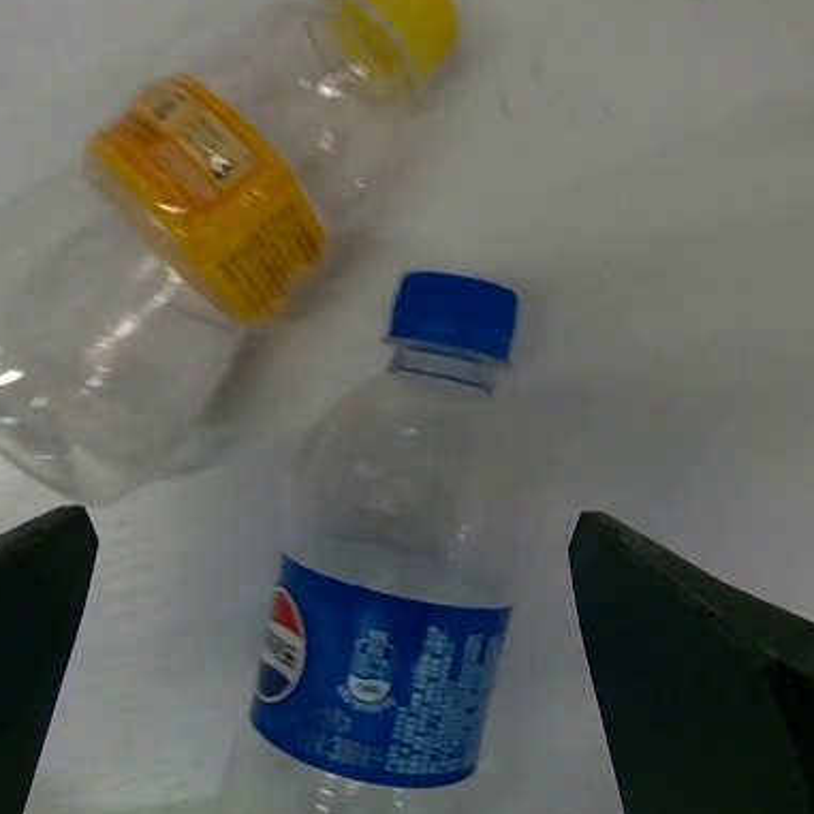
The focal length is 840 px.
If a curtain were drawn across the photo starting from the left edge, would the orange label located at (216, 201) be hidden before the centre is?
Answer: Yes.
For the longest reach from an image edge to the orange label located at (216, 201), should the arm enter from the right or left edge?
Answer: Right.
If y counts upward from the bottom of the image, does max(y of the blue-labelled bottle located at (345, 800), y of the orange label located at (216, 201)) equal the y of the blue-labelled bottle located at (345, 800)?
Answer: No.
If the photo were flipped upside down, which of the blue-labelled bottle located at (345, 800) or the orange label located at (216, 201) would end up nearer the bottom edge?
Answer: The orange label.
